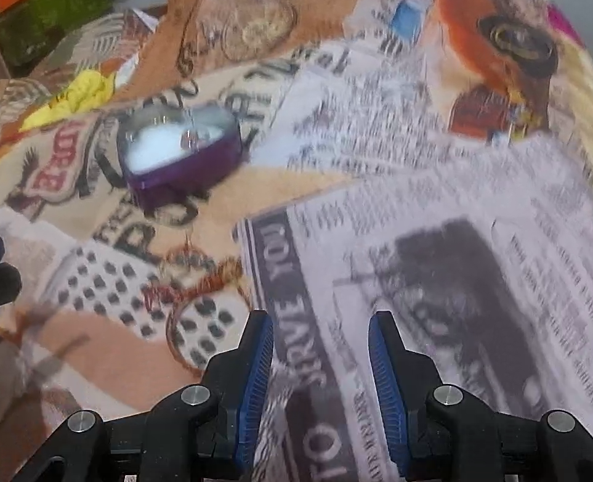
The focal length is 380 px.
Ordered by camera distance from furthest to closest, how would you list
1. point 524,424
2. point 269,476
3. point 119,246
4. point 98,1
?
1. point 98,1
2. point 119,246
3. point 269,476
4. point 524,424

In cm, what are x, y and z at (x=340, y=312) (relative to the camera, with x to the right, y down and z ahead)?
(2.3, 3.8, 19.9)

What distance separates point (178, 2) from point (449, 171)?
1.993ft

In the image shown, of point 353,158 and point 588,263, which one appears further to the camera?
point 353,158

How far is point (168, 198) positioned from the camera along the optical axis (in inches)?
10.35

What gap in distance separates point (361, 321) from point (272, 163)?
0.481 ft

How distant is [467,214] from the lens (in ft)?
0.753

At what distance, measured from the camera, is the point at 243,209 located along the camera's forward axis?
0.259 metres

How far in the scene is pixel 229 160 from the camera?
0.280 m

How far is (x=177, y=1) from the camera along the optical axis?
58.5 cm

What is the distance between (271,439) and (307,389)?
0.028 meters

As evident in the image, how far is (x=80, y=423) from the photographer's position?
67 mm

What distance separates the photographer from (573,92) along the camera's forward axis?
0.430 m

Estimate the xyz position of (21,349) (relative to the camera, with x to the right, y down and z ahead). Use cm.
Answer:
(-16.7, 6.6, 18.0)

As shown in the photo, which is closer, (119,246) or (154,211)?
(119,246)

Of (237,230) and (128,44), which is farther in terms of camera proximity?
(128,44)

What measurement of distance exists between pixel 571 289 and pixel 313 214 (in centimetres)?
17.2

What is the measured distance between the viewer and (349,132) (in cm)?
29.3

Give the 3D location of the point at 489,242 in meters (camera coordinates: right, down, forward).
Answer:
(0.119, 0.002, 0.213)

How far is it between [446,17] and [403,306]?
56.1 centimetres

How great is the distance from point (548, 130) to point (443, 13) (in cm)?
37.8

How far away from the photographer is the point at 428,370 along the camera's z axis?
88 millimetres

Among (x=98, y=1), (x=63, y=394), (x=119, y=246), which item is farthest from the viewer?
(x=98, y=1)
